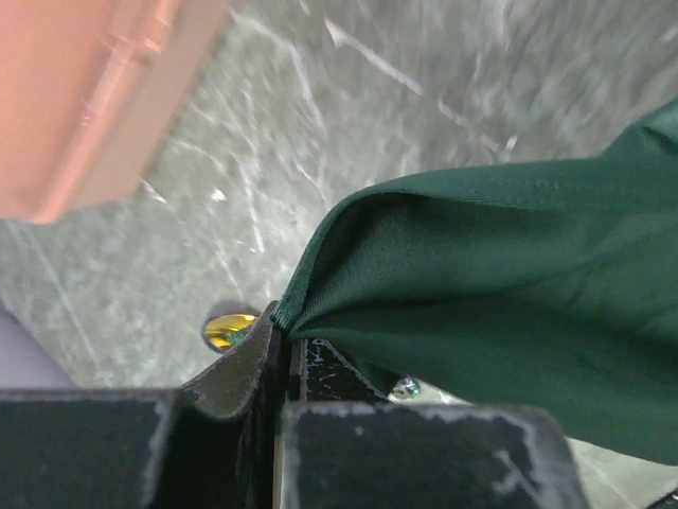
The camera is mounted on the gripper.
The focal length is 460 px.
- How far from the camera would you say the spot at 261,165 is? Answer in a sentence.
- It's 16.3 inches away.
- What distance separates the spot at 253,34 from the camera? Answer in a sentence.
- I'd say 15.6 inches.
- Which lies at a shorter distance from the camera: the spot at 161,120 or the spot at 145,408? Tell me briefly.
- Going with the spot at 145,408.
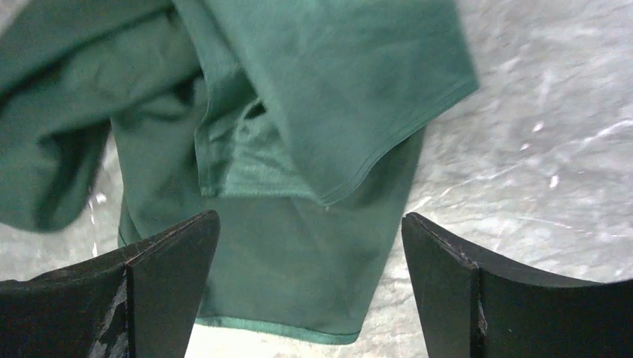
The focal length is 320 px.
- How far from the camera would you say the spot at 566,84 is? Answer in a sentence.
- It's 8.2 inches away.
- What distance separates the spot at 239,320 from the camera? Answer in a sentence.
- I'd say 9.9 inches.
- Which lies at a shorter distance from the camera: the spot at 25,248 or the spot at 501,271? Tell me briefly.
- Going with the spot at 501,271.
